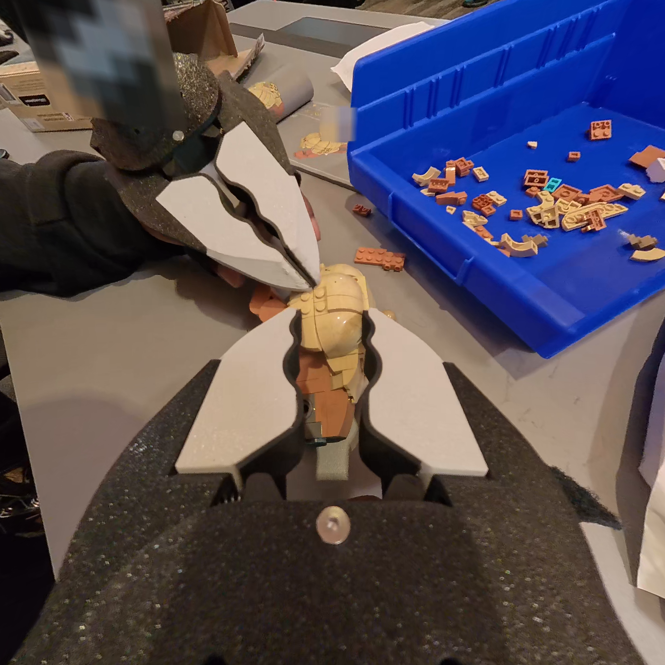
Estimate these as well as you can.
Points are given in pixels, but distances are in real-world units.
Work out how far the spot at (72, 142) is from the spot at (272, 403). 62.6 cm
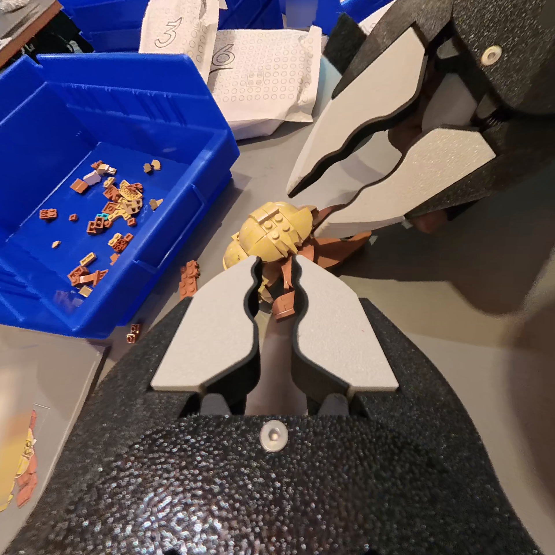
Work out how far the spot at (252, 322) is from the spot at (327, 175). 19.5 cm
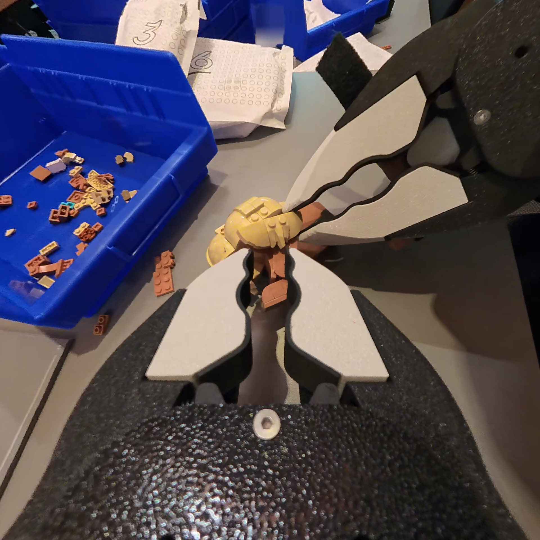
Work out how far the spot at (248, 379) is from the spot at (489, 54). 21.0 cm
